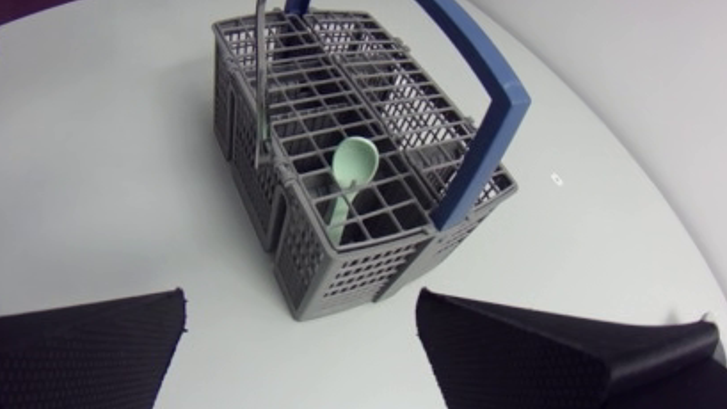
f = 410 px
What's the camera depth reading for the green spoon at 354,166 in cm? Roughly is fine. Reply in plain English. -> The green spoon at 354,166 sits 22 centimetres from the camera.
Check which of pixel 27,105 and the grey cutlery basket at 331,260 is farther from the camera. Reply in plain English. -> Of the pair pixel 27,105 and the grey cutlery basket at 331,260, the one farther out is pixel 27,105.
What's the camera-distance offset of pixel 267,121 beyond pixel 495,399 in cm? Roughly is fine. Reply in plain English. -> The depth gap between pixel 495,399 and the farther pixel 267,121 is 16 centimetres.
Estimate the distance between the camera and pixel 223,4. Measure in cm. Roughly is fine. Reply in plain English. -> Measured from the camera, pixel 223,4 is 51 centimetres away.
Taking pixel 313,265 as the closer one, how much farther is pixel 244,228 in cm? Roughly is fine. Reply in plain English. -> Pixel 244,228 sits deeper in the scene than pixel 313,265, by 9 centimetres.
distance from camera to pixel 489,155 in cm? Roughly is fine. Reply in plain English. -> Judging by eye, pixel 489,155 is 18 centimetres from the camera.
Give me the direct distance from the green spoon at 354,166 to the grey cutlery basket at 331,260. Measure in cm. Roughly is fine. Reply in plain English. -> Going straight from the green spoon at 354,166 to the grey cutlery basket at 331,260 covers 5 centimetres.
